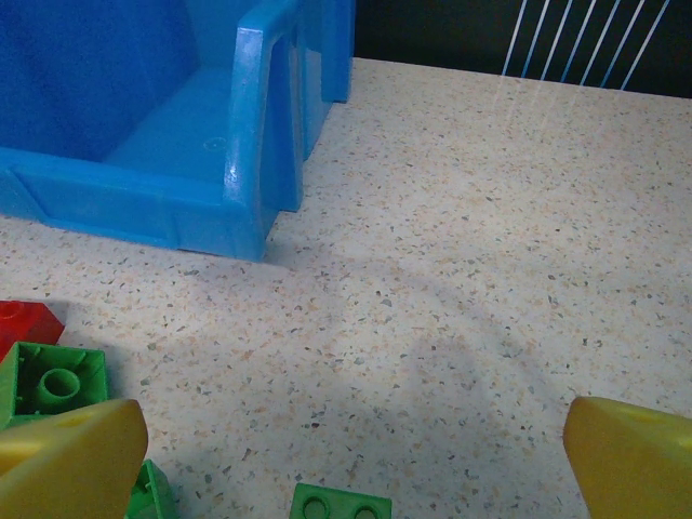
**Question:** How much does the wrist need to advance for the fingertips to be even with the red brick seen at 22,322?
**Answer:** 3.0 inches

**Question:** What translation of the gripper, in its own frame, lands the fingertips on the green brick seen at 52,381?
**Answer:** left: 4.4 inches / down: 1.5 inches / forward: 2.1 inches

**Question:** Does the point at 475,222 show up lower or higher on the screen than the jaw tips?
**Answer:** higher

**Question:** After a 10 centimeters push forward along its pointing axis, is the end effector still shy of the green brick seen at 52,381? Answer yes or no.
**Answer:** no

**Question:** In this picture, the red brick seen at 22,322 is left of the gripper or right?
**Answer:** left

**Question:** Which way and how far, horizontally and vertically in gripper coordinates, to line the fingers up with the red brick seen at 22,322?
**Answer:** left: 5.4 inches / down: 1.0 inches

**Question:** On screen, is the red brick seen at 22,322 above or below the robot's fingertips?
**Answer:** above

